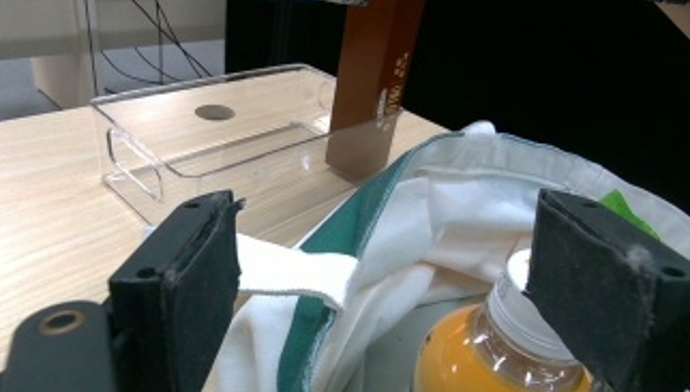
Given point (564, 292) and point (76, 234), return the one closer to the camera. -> point (564, 292)
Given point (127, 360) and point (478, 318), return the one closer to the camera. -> point (127, 360)
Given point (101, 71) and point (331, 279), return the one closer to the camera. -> point (331, 279)
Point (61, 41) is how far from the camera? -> 1.490 meters
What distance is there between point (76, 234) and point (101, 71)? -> 1.517 meters
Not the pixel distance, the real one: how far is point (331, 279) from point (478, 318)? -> 0.052 meters
